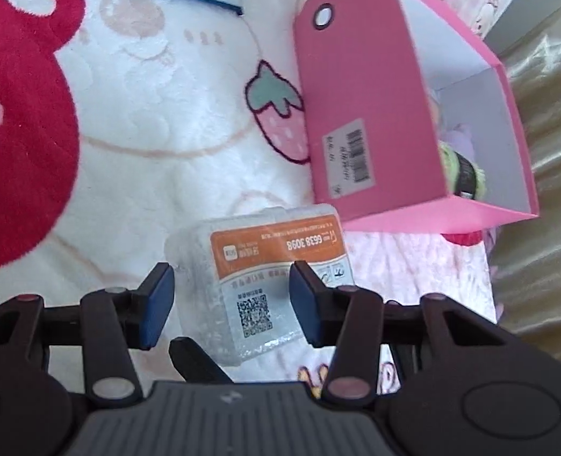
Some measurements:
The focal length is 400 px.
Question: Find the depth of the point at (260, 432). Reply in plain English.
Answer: The point at (260, 432) sits about 5.6 cm away.

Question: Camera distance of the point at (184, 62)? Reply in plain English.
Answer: Estimated at 24.6 cm.

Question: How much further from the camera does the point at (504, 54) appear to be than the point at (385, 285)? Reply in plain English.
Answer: 35.0 cm more distance.

